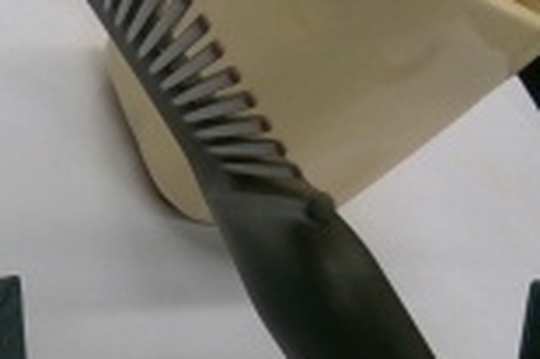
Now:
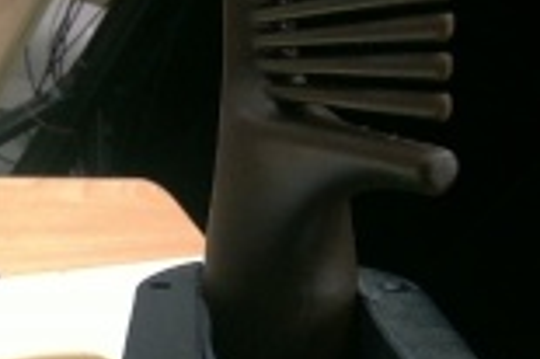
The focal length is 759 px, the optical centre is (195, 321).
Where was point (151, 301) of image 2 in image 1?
on the gripper
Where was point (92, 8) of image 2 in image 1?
out of view
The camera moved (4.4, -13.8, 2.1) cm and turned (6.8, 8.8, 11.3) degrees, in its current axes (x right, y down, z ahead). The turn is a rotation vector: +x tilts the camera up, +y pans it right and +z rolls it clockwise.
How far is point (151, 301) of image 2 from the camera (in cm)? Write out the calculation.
In image 1: it moves with the camera, so can't triangulate
Depth by eye ≈ 10.1 cm
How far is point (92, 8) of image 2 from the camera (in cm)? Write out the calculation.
In image 1: out of view, so can't triangulate
Depth by eye ≈ 191.1 cm
